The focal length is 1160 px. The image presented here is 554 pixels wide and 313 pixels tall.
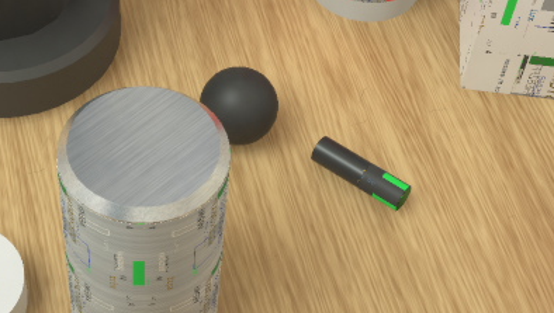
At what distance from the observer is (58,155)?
0.431 m

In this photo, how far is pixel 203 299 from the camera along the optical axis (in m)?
0.483

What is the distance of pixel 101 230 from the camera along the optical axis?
1.395 ft

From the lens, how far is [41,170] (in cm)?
57.2

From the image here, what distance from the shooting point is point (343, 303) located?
541mm

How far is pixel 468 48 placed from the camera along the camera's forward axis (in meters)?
0.617

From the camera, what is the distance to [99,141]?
43.3 centimetres

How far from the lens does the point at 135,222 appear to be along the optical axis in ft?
1.366

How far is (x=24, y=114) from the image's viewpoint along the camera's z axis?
587 mm
